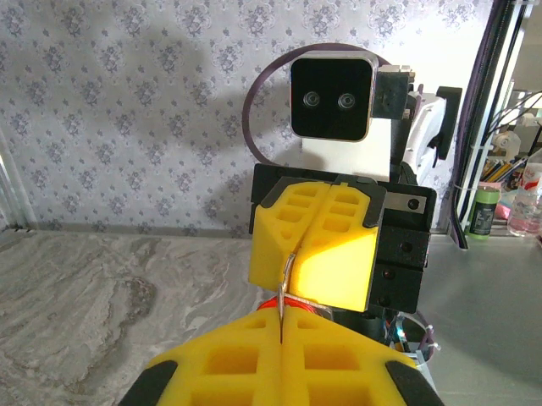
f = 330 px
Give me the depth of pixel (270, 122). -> Roughly 26.8 in.
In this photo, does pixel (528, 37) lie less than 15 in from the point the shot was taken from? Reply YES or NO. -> NO
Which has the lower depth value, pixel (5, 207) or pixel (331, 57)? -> pixel (331, 57)
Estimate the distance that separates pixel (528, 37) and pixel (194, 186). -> Best guess: 27.5 in.
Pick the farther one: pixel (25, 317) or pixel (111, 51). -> Pixel (111, 51) is deeper.
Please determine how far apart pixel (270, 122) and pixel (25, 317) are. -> Looks like 21.4 in.
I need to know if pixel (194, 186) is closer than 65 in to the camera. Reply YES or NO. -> YES
